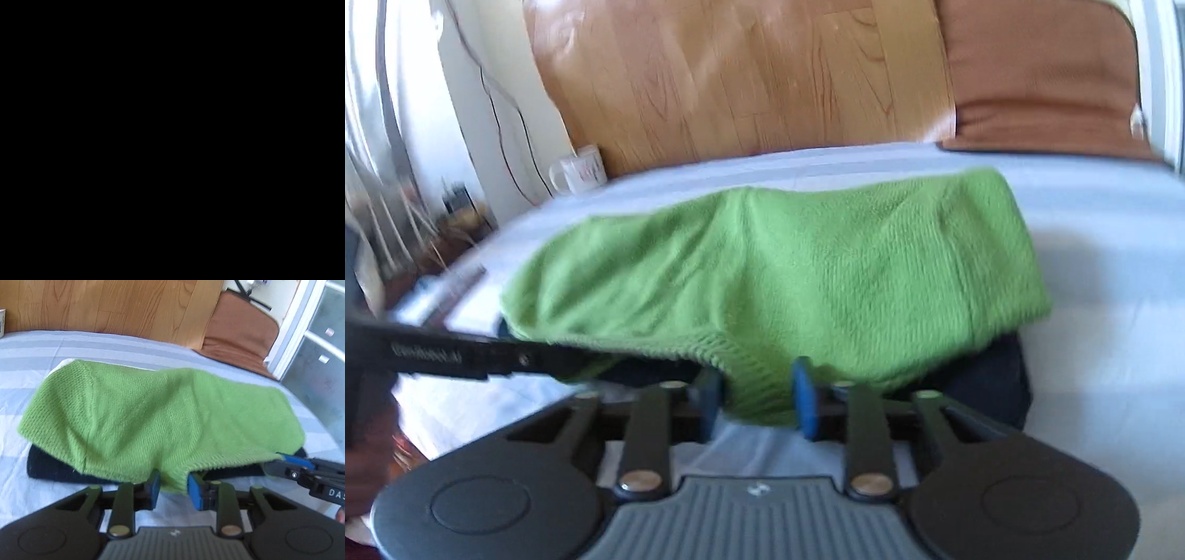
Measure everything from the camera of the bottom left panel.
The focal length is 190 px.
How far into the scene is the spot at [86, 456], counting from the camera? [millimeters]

Close to 142mm.

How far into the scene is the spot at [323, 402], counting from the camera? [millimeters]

Close to 539mm.

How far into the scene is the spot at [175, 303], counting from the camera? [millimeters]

Close to 503mm.

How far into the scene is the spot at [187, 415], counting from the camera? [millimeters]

Close to 211mm.

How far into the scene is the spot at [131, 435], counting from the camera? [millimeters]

Close to 169mm.

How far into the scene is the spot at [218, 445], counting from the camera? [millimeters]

Close to 197mm.

